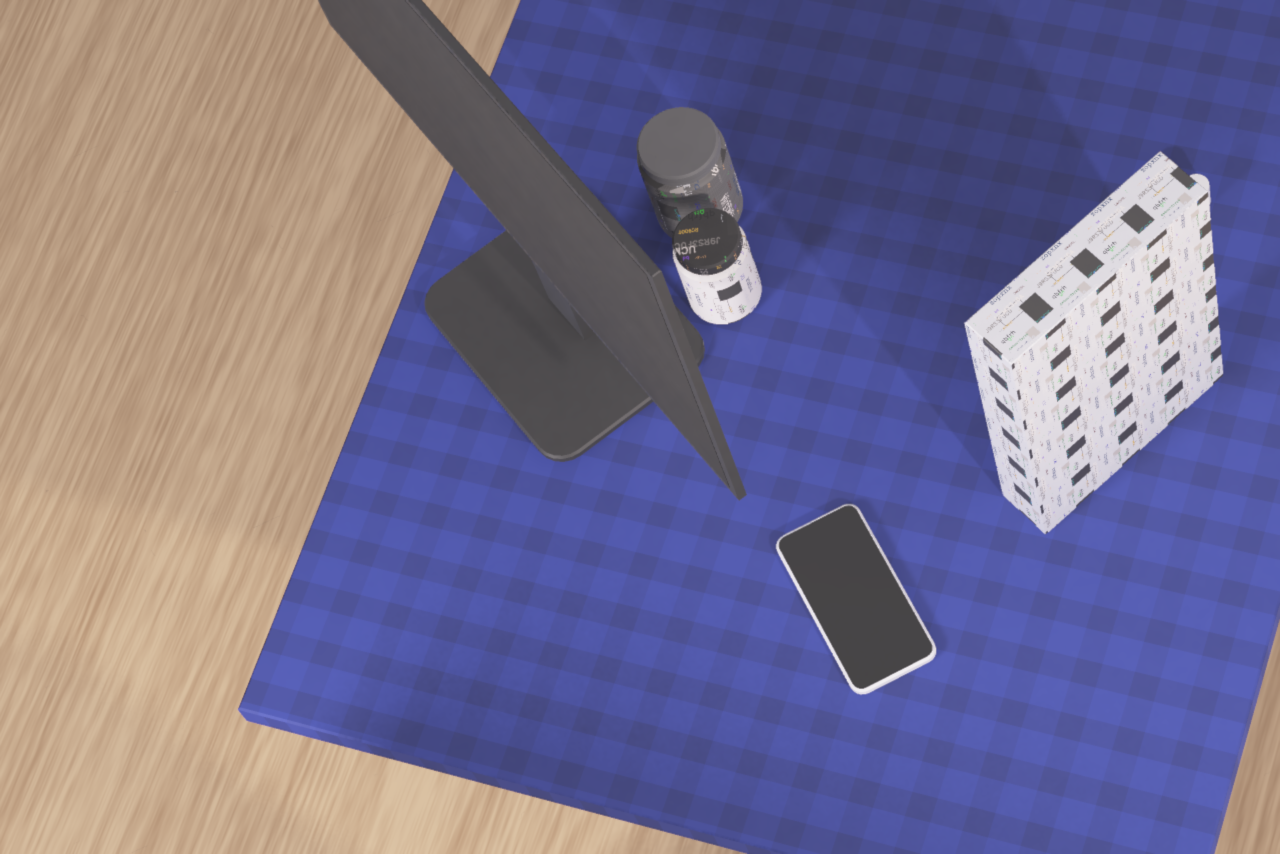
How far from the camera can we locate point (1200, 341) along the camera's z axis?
2.725m

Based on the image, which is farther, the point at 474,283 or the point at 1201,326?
the point at 474,283

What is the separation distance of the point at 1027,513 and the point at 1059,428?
14.6 centimetres

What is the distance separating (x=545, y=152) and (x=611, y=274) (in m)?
0.125

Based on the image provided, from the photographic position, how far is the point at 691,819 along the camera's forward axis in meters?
2.726

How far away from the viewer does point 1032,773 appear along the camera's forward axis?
2689 millimetres

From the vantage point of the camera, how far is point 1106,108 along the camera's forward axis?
2939 mm

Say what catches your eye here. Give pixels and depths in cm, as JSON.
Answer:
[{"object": "monitor", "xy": [567, 246], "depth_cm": 259.4}, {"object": "box", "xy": [1099, 342], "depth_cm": 258.9}]

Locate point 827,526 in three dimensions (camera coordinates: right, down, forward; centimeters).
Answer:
(15.4, 8.2, 280.7)

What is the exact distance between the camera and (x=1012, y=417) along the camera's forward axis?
260.5cm

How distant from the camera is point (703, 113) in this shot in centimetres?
287.8

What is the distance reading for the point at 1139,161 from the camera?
9.550 feet

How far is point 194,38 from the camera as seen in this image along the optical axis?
13.295 feet

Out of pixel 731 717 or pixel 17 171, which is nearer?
pixel 731 717

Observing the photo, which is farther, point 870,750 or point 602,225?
point 870,750

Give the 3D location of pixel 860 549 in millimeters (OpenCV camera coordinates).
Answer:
(180, 100, 2792)

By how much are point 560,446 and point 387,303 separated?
39.12 inches

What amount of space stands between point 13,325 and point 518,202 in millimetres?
1404
